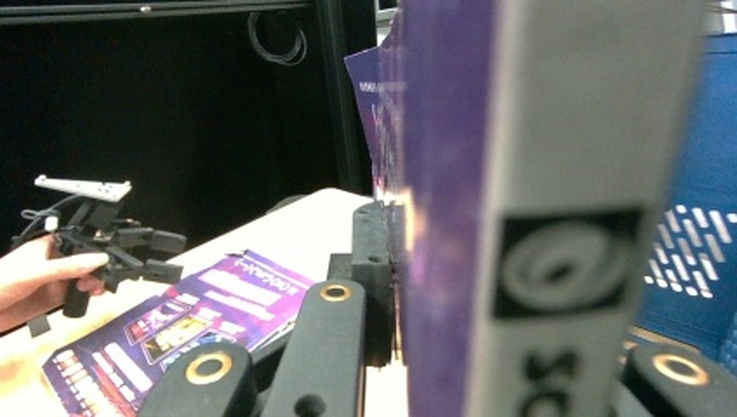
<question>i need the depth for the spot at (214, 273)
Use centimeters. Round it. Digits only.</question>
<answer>51</answer>
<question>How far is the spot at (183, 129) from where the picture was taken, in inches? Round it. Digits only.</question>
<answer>57</answer>
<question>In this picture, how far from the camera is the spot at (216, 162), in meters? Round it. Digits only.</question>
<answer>1.60</answer>
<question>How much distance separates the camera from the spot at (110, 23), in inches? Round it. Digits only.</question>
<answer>47</answer>
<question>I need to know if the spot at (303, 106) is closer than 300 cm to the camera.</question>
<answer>yes</answer>
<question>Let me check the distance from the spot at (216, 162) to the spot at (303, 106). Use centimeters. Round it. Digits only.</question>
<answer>47</answer>
